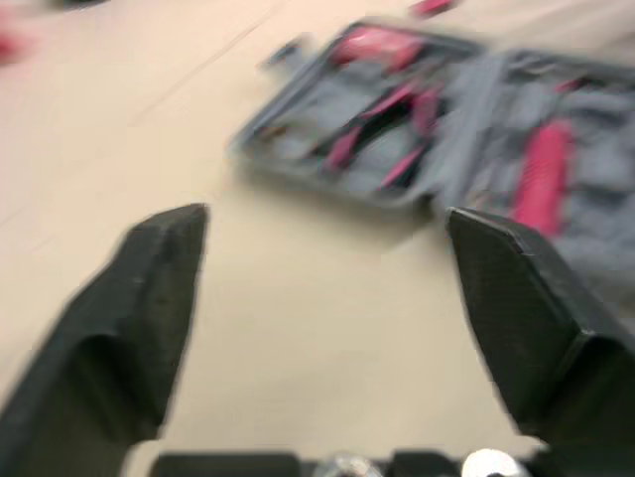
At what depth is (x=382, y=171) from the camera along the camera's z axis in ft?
0.76

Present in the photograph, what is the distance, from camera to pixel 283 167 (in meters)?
0.23

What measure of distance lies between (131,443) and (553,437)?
2.94 inches

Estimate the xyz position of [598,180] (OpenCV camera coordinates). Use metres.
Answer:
(0.152, -0.031, 0.207)

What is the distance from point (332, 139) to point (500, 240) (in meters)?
0.20

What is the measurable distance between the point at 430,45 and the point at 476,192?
0.580 feet

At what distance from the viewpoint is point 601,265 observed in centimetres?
17.3

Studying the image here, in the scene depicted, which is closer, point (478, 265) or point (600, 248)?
point (478, 265)

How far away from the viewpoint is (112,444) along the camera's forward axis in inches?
2.65

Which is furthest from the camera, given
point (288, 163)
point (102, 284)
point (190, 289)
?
point (288, 163)

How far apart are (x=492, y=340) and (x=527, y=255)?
0.068 ft

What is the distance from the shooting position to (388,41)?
0.32m

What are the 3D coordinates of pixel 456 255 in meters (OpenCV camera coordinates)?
(0.035, 0.005, 0.099)

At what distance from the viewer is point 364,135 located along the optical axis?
249 mm

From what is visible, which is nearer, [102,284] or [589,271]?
[102,284]

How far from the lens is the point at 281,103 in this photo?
28.5 cm

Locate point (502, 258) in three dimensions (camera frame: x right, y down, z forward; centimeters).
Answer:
(3.5, 0.4, 7.3)

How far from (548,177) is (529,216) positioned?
0.03 m

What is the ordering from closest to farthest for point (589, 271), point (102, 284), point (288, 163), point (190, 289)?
point (102, 284) → point (190, 289) → point (589, 271) → point (288, 163)

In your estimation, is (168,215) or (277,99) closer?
(168,215)

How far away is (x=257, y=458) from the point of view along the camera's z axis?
5.1 centimetres

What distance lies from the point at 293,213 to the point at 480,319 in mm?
153

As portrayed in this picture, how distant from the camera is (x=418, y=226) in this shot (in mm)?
209
